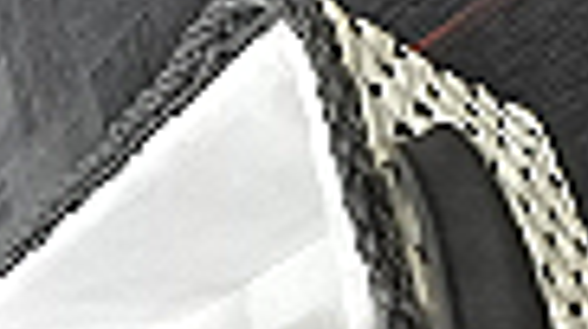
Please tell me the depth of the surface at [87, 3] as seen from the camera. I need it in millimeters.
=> 1193
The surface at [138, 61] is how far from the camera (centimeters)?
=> 105.4
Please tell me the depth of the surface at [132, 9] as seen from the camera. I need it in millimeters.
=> 1072
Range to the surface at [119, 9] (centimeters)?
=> 110.6
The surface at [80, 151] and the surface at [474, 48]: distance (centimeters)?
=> 86.0
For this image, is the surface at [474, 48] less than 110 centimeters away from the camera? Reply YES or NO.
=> YES
